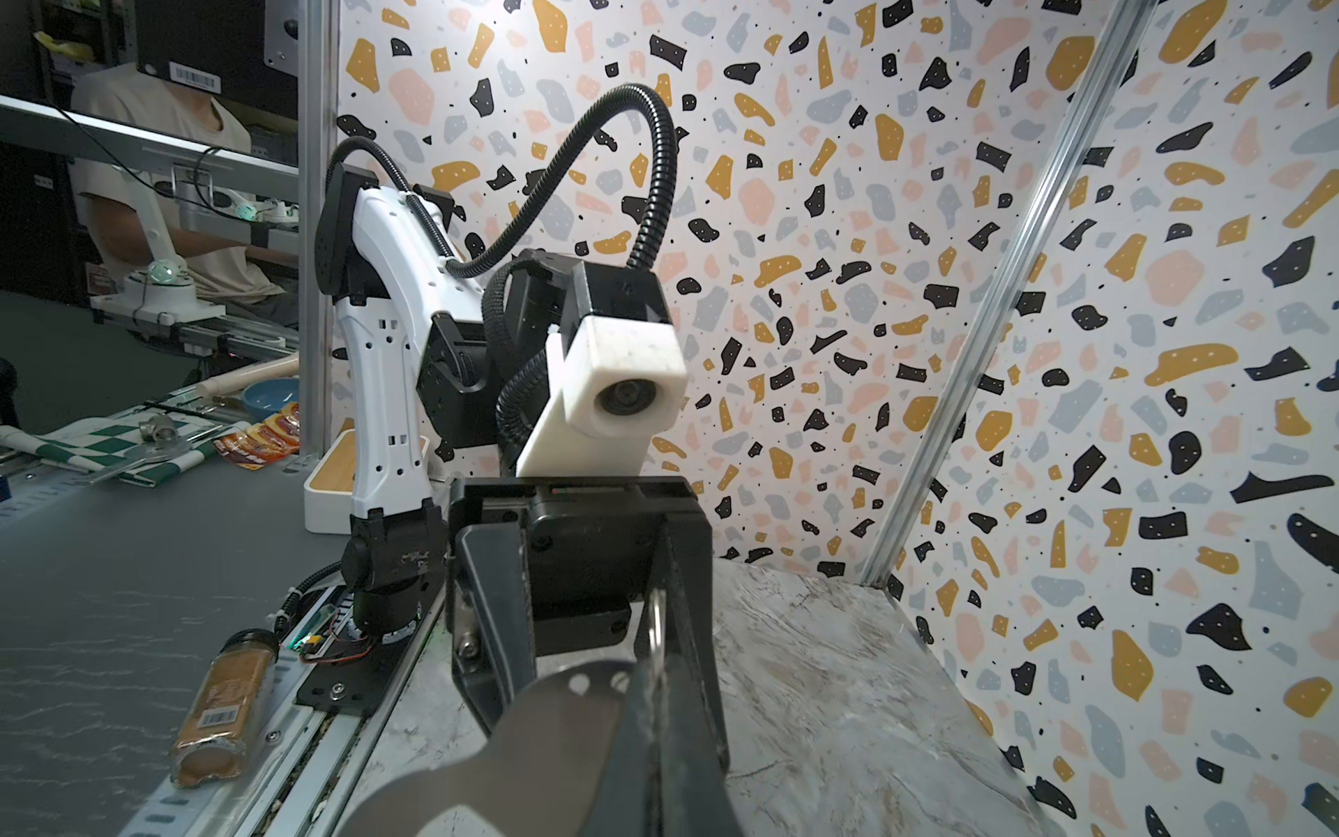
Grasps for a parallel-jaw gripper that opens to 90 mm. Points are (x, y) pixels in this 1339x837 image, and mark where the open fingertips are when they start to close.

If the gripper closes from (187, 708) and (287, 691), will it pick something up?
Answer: Yes

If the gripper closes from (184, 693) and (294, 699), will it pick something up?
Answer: Yes

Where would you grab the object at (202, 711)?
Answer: [[173, 736], [291, 684]]

